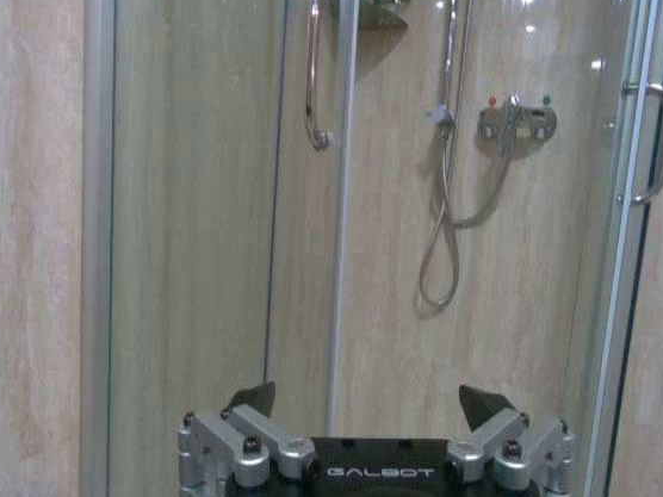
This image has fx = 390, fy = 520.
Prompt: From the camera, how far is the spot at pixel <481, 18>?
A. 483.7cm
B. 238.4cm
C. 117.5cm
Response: C

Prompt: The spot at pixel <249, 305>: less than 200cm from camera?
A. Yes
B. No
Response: A

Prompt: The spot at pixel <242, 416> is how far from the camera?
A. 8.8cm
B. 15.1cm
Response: B

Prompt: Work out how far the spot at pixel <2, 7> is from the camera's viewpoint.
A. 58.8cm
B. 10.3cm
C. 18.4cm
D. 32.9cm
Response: A

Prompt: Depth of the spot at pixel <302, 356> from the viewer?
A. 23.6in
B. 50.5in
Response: B

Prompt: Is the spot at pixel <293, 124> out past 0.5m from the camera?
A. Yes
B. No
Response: A

